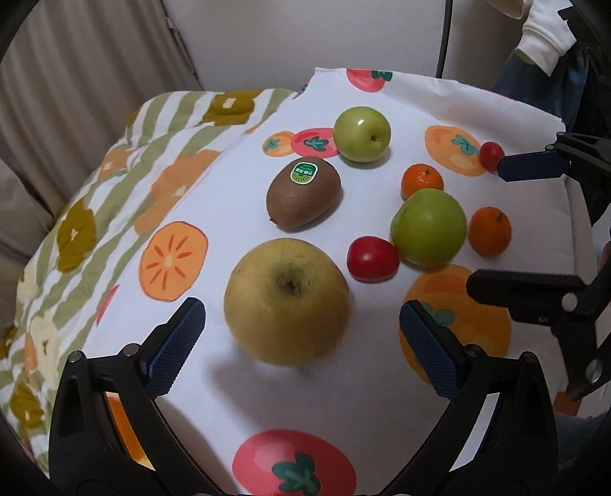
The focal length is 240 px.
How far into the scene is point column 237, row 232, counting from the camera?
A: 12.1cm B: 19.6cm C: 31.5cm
B
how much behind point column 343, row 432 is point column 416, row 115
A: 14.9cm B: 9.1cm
A
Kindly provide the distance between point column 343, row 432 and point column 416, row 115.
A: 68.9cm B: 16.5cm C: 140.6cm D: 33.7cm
D
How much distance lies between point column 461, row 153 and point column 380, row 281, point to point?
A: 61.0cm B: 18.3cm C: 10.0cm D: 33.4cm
B
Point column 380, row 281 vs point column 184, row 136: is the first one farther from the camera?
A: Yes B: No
B
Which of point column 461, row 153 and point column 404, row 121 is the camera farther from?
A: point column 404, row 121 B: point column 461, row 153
A
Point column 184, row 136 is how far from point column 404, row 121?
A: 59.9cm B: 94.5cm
A
